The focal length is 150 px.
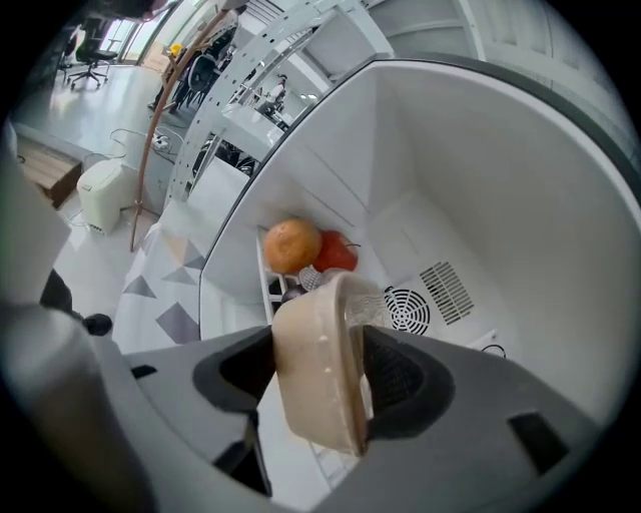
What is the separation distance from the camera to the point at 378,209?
0.25 m

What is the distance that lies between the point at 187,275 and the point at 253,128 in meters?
0.42

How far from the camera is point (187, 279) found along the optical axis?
10.82 inches

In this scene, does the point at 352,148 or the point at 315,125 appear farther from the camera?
the point at 352,148

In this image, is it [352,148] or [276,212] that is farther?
[276,212]

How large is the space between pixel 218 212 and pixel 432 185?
2.014 ft

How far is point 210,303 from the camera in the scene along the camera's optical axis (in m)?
0.25

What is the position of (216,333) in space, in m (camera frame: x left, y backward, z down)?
(0.189, -0.228, 0.145)

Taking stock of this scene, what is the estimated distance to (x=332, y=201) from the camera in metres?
0.21

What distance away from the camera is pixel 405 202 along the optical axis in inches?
9.37

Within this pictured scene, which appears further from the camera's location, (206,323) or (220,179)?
(220,179)

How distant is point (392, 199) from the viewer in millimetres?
235

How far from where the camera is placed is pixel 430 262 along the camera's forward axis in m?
0.20

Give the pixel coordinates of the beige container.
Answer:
(311, 342)

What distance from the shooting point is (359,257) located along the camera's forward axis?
270 mm

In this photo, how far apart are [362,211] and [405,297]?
0.15 m

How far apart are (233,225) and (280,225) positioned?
0.08 meters

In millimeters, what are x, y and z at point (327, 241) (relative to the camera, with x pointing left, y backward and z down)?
(-11, -231, -19)
